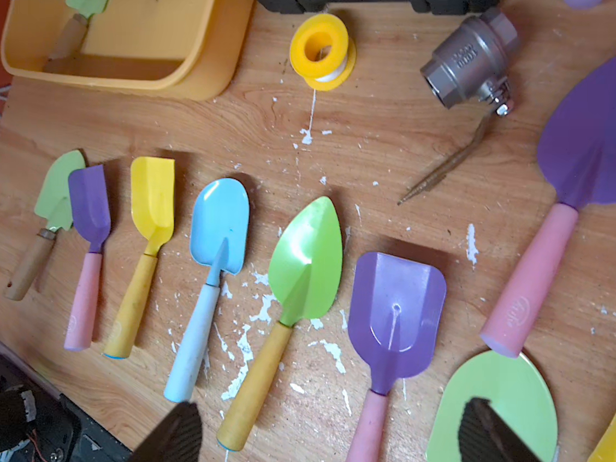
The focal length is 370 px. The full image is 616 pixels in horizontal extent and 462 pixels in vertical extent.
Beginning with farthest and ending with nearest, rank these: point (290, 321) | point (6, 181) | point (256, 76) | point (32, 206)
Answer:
point (6, 181)
point (32, 206)
point (256, 76)
point (290, 321)

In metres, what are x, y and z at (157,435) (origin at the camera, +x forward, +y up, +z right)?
(0.085, -0.041, -0.032)

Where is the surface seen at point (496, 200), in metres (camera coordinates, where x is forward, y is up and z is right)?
(0.272, 0.022, 0.146)

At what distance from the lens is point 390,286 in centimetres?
29.0

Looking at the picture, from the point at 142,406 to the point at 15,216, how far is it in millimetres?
355

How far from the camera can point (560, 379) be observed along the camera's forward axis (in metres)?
0.24

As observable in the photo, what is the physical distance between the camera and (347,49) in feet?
1.05

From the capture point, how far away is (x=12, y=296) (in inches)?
19.62

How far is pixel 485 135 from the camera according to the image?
27.9cm

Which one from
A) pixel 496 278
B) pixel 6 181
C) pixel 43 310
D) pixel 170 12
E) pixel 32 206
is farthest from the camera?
pixel 6 181

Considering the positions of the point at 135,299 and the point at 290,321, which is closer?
the point at 290,321

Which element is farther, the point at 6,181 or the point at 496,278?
the point at 6,181

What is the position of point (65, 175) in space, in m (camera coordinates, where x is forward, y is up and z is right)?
(0.512, 0.071, -0.322)

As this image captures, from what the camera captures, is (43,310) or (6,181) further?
(6,181)

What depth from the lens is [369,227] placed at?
31.8 centimetres

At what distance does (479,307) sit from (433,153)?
0.12 metres

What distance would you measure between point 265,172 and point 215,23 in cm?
13.7

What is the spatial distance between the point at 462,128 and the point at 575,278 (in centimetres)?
13.2

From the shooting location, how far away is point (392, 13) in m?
0.32

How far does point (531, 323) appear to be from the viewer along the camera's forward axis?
0.23m

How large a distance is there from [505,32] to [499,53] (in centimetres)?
1.4

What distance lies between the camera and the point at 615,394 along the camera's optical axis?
0.757 ft

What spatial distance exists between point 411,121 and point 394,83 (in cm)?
3.8
